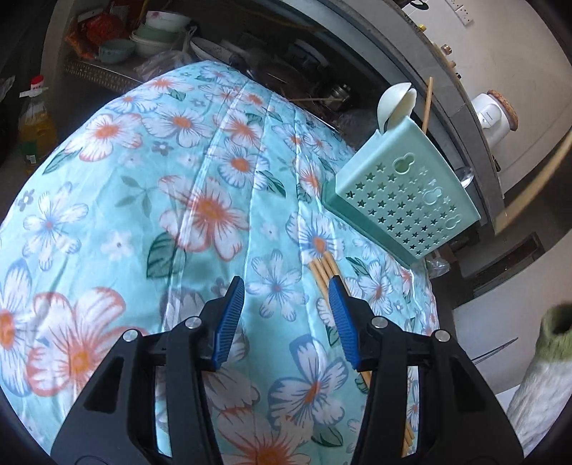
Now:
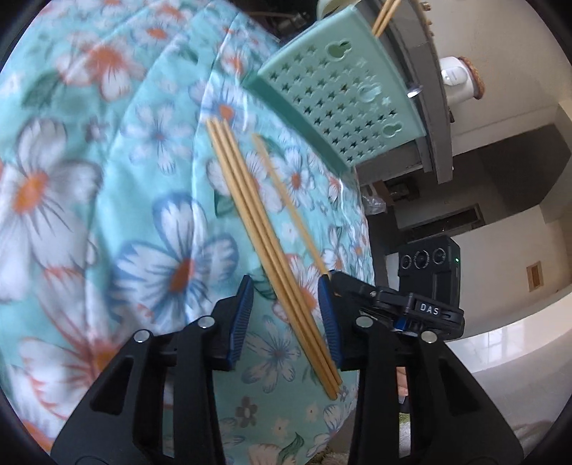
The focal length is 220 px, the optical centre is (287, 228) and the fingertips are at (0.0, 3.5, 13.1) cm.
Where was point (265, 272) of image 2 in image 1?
[364, 376]
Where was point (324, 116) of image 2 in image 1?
[396, 223]
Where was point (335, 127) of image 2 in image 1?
[405, 230]
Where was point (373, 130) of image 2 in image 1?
[437, 226]
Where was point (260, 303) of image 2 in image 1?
[360, 396]
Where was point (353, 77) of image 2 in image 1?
[418, 186]
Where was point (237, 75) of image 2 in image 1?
[317, 195]
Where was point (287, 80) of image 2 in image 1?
[362, 197]
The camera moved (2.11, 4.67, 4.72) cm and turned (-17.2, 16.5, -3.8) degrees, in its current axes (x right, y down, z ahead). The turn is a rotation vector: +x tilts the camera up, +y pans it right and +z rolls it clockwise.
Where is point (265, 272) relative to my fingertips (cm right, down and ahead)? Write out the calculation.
Same point in image 1: (364, 376)
Lens distortion: too large to triangulate
Depth ≈ 13.8 cm
Right of the camera = (x − centre x) × depth / focal length = (265 − 287) × 13.8 / 220 = -1.4 cm
Down from the camera = (y − centre y) × depth / focal length = (272 − 228) × 13.8 / 220 = 2.8 cm
From the fingertips = (right, down, depth) − fingertips = (-1.4, 2.8, 13.8) − (0.0, 3.5, 13.1) = (-1.4, -0.7, 0.7) cm
Between the fingers? maybe
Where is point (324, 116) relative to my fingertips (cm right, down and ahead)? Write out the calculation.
Same point in image 1: (396, 223)
Lens distortion: too large to triangulate
Depth ≈ 22.7 cm
Right of the camera ≈ 4.3 cm
Down from the camera ≈ -12.7 cm
From the fingertips = (right, down, depth) − fingertips = (4.3, -12.7, 22.7) − (0.0, 3.5, 13.1) = (4.3, -16.2, 9.6) cm
Between the fingers? no
